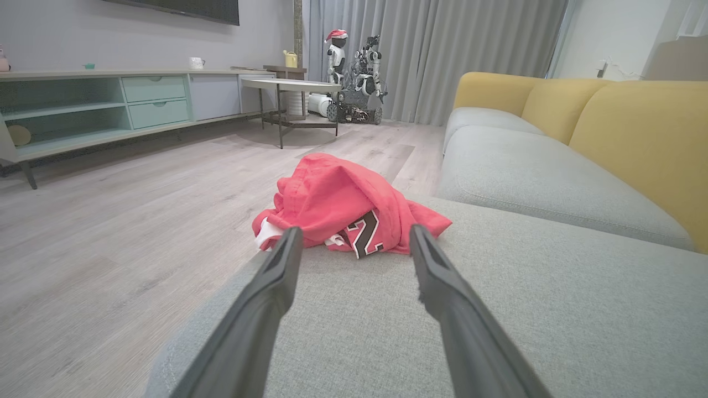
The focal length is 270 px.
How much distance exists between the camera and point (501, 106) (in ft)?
8.450

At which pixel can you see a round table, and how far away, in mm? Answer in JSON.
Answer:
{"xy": [292, 88], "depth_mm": 1908}

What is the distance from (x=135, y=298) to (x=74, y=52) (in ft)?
5.612

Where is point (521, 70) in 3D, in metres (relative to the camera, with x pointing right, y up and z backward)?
(1.976, 1.667, -3.131)

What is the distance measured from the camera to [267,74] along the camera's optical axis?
260.2cm

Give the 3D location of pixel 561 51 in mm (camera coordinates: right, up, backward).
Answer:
(2133, 1649, -2679)

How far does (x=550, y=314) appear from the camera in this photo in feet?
0.881

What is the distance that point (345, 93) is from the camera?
3.315m

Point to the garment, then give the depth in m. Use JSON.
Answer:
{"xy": [342, 204], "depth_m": 0.333}

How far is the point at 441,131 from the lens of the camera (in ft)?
10.921

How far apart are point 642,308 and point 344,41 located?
3.885 m

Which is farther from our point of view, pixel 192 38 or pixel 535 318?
pixel 192 38

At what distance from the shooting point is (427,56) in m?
3.405

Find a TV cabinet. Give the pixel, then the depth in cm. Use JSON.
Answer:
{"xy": [110, 105], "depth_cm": 143.3}

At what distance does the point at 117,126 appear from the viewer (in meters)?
1.607

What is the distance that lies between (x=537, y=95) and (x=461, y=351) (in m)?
2.713

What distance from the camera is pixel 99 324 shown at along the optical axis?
2.078ft

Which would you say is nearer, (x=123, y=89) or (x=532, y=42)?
(x=123, y=89)

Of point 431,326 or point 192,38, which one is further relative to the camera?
point 192,38

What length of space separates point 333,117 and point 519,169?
2.841 meters
